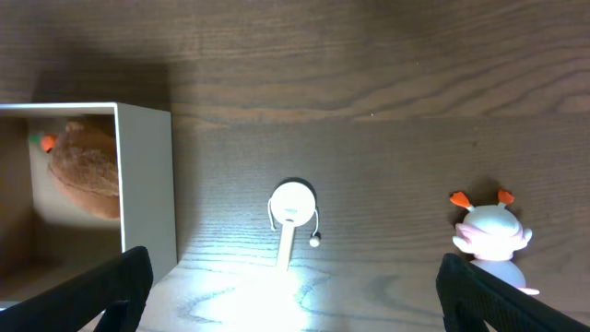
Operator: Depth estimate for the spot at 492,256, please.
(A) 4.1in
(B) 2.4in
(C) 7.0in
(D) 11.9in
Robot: D
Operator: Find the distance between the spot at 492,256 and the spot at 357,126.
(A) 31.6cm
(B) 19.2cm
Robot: B
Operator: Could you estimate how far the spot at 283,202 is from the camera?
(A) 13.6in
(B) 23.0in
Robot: A
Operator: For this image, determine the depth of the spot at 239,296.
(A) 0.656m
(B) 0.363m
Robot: B
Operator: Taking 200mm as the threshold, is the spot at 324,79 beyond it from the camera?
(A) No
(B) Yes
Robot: B
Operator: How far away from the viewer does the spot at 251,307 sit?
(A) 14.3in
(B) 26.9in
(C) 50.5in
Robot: A
